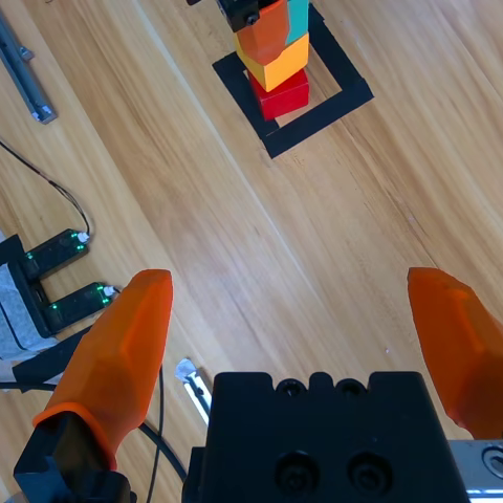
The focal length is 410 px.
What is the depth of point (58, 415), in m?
0.084
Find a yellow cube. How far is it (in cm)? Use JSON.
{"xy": [272, 73], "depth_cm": 29.3}
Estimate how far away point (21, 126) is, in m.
0.370
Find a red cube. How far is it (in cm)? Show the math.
Location: (289, 96)
Edge pixels: (257, 97), (307, 78)
Span in the image = √((307 - 257)² + (97 - 78)²) = 53 px
True span ≈ 4.1 cm
Distance = focal length · true span / span in the image = 410 · 4.1 / 53 = 31.7 cm
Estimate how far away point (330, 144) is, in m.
0.349
